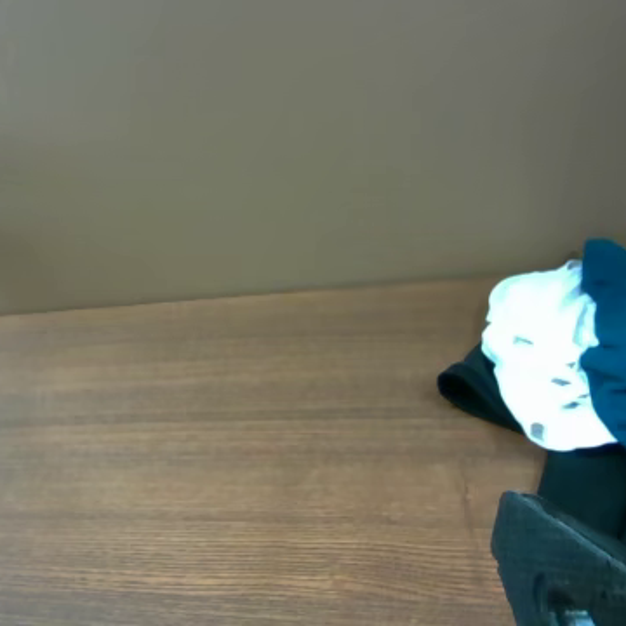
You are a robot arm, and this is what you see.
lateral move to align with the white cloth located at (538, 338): 23 cm to the right.
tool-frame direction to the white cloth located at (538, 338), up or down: Down.
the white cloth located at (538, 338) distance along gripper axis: 31 cm.
